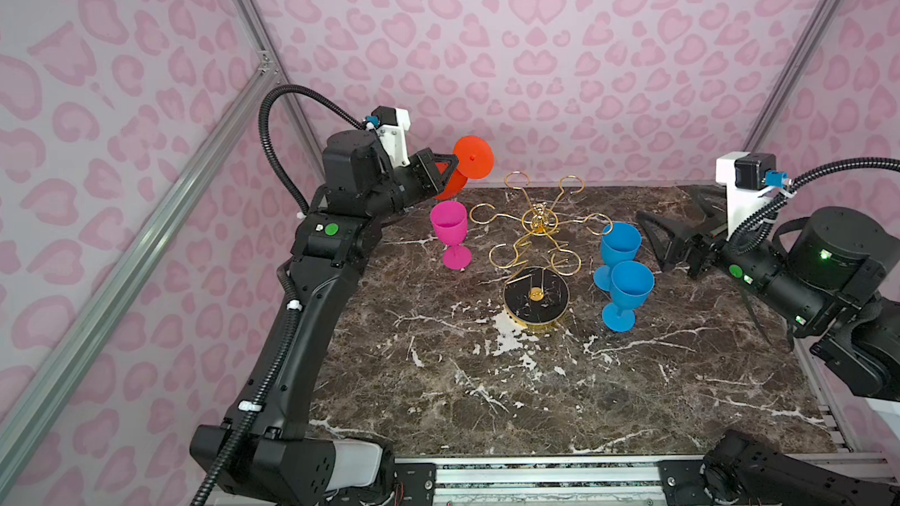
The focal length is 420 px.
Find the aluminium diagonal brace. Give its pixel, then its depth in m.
(101, 300), 0.552 m
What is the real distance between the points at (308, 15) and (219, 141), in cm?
33.3
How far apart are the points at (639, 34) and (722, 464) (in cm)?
84.4
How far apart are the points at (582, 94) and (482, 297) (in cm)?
55.9
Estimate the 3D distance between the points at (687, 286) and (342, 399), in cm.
81.2
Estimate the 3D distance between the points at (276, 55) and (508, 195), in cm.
65.6
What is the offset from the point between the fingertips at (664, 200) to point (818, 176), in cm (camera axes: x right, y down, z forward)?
9.1, -1.5, -14.8
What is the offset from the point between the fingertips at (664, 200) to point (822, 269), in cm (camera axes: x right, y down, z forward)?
7.3, 6.8, -17.5
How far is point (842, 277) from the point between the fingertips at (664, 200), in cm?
21.3
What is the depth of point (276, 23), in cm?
90.5
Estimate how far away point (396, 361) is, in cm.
90.3
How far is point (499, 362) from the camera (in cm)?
90.0
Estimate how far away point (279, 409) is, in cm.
39.6
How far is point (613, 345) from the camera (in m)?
0.920
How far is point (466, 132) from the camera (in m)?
1.129
